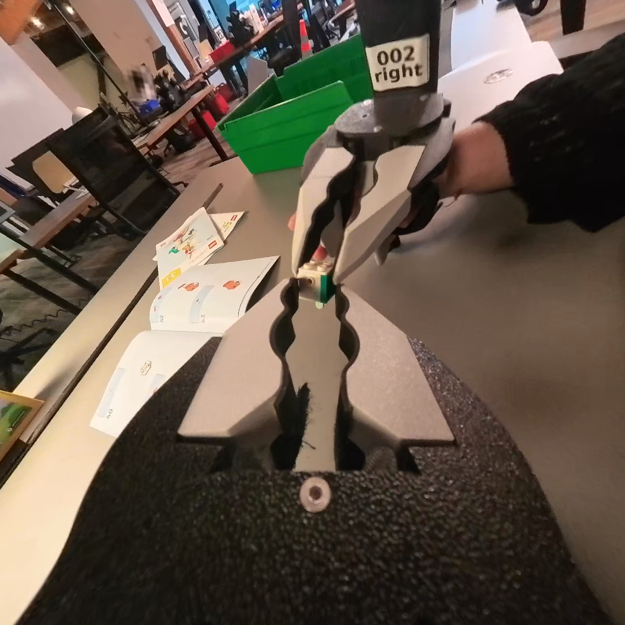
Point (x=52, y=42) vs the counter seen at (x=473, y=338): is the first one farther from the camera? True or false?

true

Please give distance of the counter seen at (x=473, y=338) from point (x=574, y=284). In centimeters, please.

around 7.7 cm

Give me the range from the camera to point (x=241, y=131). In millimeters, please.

around 468 mm

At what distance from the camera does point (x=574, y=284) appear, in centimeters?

around 18.2 cm

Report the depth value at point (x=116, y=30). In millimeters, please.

around 4826 mm

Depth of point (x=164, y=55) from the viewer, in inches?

around 159.8 in

